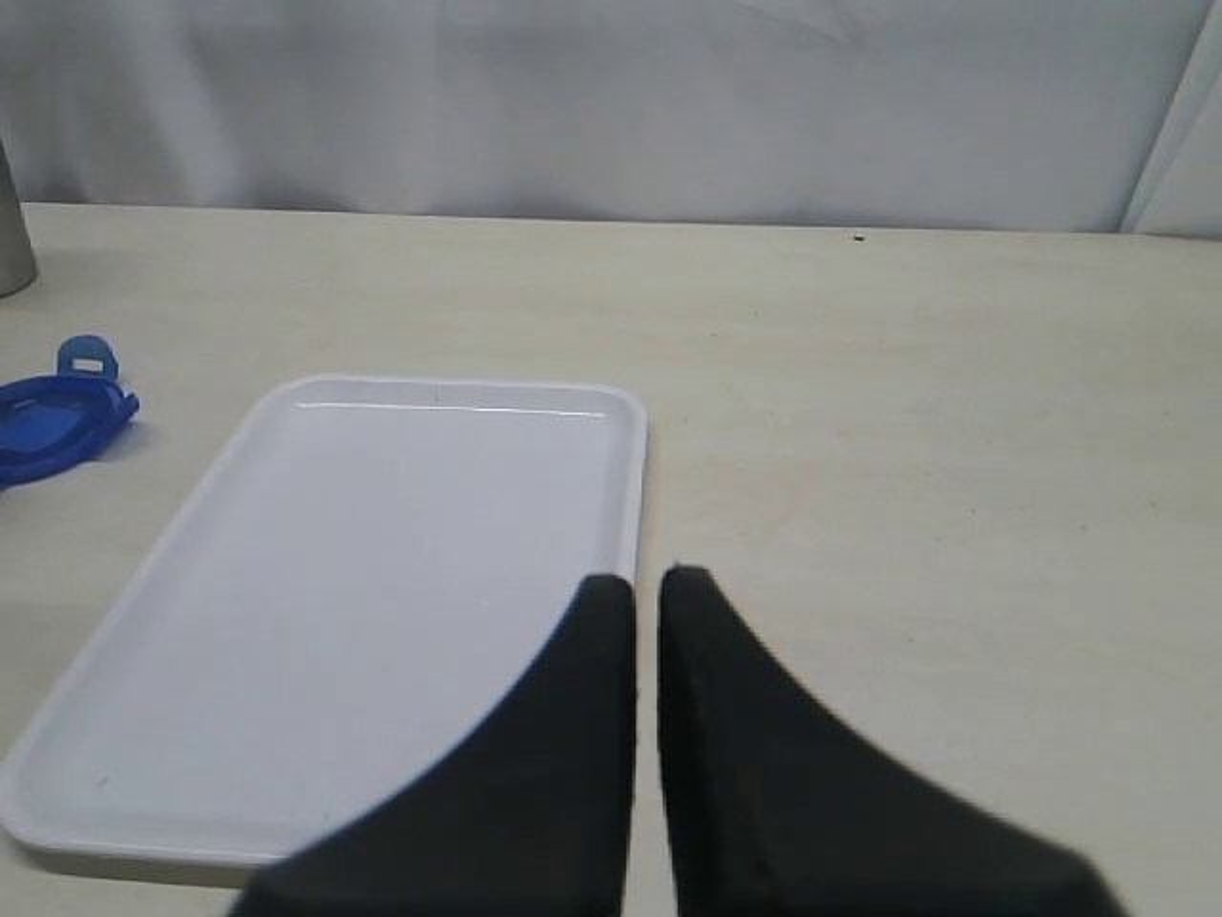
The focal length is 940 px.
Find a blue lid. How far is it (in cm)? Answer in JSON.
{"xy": [62, 419], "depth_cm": 49.0}
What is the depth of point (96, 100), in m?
0.717
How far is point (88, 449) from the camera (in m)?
0.474
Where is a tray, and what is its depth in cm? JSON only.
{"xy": [384, 545], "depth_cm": 41.5}
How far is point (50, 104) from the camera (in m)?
0.725
